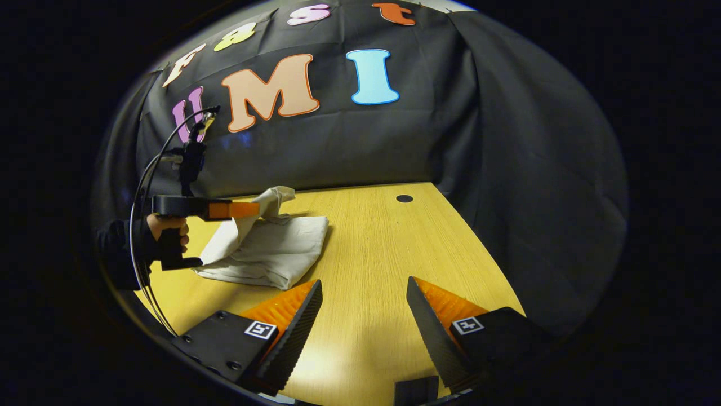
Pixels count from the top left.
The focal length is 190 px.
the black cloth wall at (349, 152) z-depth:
24.4 inches
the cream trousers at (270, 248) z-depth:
14.0 inches
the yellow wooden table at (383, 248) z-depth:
14.6 inches
